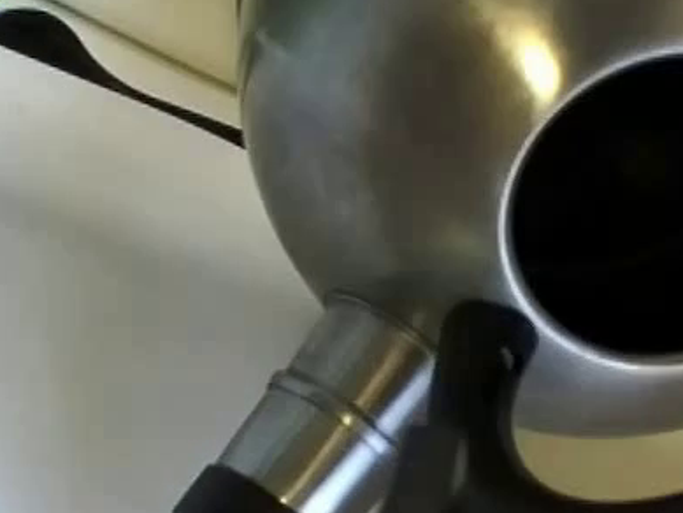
**Question:** Need the farther of the spot at pixel (x=408, y=67) and the spot at pixel (x=9, y=385) from the camera.
**Answer:** spot at pixel (x=9, y=385)

**Question:** Depth comparison between the spot at pixel (x=545, y=16) and the spot at pixel (x=64, y=325): which is farther?
**Answer:** spot at pixel (x=64, y=325)

**Question:** hey which is further back, the spot at pixel (x=655, y=448) or the spot at pixel (x=7, y=392)
**Answer:** spot at pixel (x=655, y=448)

**Question:** From where this photo was taken, how far away is the spot at pixel (x=4, y=36)? I need it in millimeters.
**Answer:** 387

